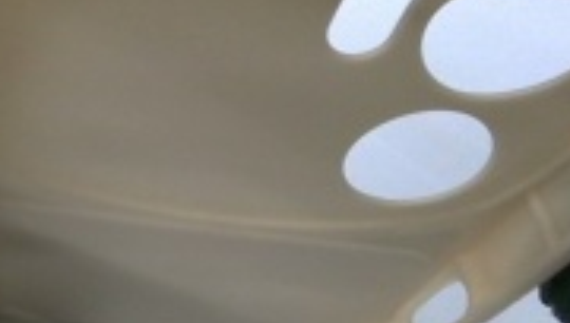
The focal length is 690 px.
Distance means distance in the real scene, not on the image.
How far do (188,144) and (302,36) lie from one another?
0.061 feet

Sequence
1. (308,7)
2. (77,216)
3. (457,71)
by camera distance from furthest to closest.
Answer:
(457,71) > (77,216) > (308,7)

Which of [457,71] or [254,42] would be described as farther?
[457,71]

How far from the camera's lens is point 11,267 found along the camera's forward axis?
106 millimetres

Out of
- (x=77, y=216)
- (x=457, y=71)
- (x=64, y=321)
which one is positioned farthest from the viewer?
(x=457, y=71)

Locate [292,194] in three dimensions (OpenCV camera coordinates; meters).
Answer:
(0.001, 0.004, 0.082)

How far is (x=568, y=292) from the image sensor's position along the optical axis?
91 millimetres

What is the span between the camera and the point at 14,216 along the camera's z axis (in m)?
0.088

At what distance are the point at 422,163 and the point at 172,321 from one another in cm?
14.9

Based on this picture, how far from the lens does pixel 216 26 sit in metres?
0.063

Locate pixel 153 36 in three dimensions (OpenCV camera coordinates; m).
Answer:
(-0.012, -0.012, 0.063)

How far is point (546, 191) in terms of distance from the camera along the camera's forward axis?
84 mm

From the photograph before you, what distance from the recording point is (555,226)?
0.084 metres

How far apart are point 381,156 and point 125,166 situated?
175 millimetres

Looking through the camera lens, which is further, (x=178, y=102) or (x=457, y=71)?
(x=457, y=71)

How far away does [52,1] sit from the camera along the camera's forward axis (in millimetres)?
59

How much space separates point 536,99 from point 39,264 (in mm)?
71

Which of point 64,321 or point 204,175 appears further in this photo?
point 64,321

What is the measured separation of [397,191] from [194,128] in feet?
0.554

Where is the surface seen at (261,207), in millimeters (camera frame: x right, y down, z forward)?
(-3, 5, 84)

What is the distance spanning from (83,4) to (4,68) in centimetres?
1.2

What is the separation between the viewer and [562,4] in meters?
0.262

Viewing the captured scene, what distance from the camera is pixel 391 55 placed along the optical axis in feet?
0.221
